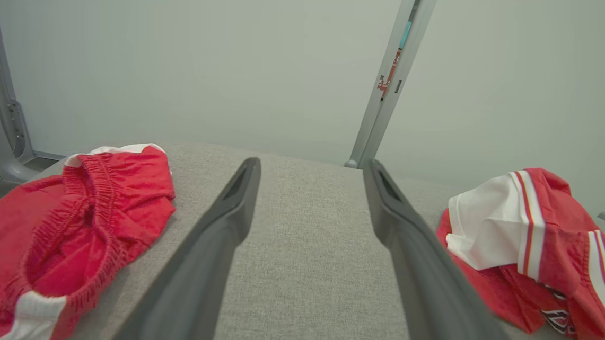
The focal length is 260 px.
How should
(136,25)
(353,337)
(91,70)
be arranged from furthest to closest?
(91,70) > (136,25) > (353,337)

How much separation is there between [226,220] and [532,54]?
0.89m

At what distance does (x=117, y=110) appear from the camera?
0.69 m

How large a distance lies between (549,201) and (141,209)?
0.40 m

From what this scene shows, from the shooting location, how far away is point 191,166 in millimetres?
364

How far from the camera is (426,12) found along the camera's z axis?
22.95 inches

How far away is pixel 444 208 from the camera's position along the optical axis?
40.3 centimetres

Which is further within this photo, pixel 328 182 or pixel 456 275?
pixel 328 182

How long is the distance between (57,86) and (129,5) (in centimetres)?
31.0

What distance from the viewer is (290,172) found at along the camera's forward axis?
1.316 ft

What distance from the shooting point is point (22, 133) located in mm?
697

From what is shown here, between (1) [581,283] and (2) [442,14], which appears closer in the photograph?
(1) [581,283]

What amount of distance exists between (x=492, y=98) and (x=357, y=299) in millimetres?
723

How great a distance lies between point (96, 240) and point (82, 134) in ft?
2.33

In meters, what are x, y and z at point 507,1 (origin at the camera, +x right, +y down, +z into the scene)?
(0.488, -0.401, 0.568)

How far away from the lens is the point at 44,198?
0.24m

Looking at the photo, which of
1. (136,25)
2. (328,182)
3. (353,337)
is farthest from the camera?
(136,25)

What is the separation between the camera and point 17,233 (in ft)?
0.63

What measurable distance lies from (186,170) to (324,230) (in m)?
0.20

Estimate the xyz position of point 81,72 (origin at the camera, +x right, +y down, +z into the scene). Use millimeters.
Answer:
(-571, -252, 633)

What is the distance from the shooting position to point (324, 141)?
74.4 cm

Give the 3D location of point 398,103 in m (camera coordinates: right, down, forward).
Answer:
(0.261, -0.182, 0.693)

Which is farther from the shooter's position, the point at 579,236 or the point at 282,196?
the point at 282,196
